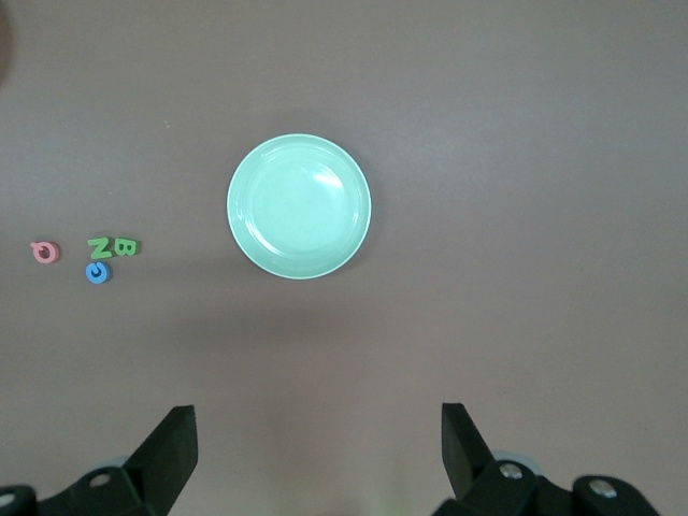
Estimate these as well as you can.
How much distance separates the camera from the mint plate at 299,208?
The camera depth at the mint plate at 299,208 is 59.3 centimetres.

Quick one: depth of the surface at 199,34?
The surface at 199,34 appears at a camera distance of 56.1 centimetres.

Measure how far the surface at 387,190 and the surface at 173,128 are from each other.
A straight line from the surface at 387,190 to the surface at 173,128 would be 31.3 centimetres long.

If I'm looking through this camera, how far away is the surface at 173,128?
From the lens, the surface at 173,128 is about 58.2 centimetres away.

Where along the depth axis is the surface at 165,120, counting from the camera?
The camera is separated from the surface at 165,120 by 58.0 centimetres.

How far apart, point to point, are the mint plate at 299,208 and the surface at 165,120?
Measured point to point, the mint plate at 299,208 and the surface at 165,120 are 22.4 centimetres apart.

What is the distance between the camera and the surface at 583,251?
From where the picture was taken, the surface at 583,251 is about 59.3 centimetres away.

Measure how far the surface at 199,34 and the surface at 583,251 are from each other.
The surface at 583,251 lies at a distance from the surface at 199,34 of about 61.5 centimetres.

